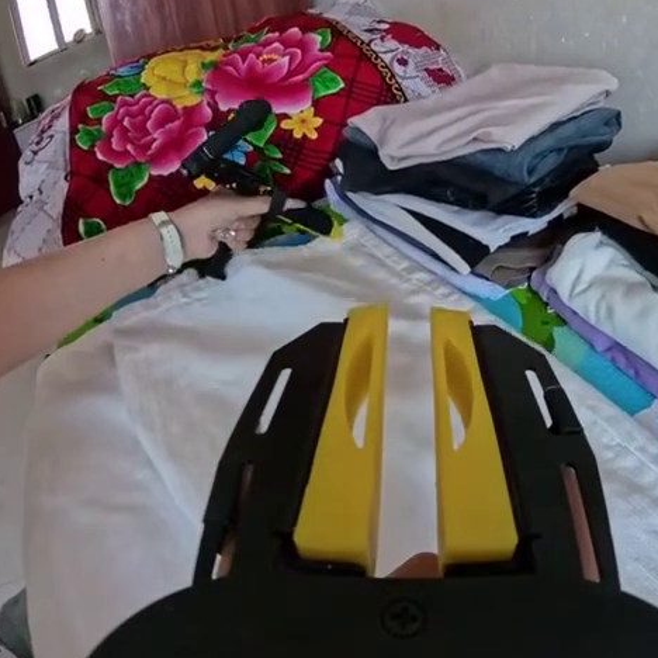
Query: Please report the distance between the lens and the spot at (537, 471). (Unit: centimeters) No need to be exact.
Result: Estimated at 7 cm.
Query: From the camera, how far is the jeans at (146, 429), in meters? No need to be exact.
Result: Close to 0.49 m.
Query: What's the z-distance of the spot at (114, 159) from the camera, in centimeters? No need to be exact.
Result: 76 cm from the camera.
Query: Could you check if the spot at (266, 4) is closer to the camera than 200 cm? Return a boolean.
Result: true
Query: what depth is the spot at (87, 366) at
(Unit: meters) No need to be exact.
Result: The camera is 0.61 m from the spot at (87, 366).
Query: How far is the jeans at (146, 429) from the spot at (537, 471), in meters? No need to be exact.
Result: About 0.51 m apart.
